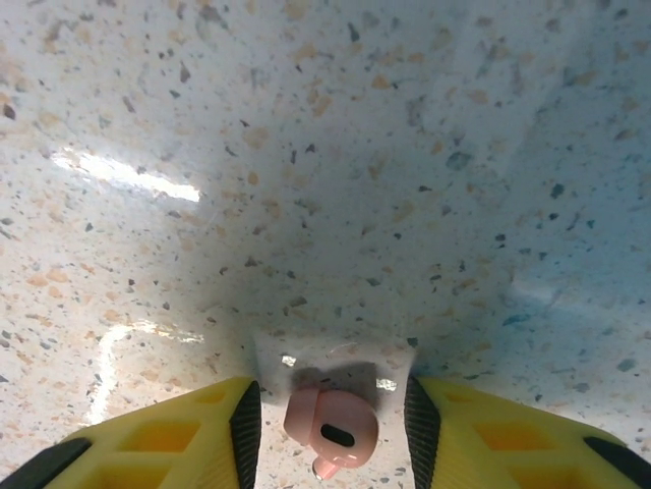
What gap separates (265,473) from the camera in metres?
0.112

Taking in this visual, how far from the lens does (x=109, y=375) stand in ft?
0.312

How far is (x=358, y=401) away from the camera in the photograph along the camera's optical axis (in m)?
0.088

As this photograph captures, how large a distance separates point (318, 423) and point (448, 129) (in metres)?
0.064

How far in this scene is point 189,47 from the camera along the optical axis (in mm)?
58

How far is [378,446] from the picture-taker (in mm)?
103

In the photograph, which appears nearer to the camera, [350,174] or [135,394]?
[350,174]

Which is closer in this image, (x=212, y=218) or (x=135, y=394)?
(x=212, y=218)

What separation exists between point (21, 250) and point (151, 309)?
0.088 ft

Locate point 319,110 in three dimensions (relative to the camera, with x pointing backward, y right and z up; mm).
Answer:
(-61, -1, 21)

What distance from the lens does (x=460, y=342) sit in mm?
83

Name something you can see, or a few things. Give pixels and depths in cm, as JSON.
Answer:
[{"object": "pink earbud", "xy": [331, 423], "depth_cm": 8.4}]

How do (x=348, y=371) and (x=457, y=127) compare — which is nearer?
(x=457, y=127)

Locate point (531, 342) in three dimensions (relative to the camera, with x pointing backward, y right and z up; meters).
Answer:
(-0.082, 0.043, -0.020)

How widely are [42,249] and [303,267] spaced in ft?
0.169

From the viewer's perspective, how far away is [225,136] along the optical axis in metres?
0.064

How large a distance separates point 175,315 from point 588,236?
0.266ft

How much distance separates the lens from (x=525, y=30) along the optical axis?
0.178ft
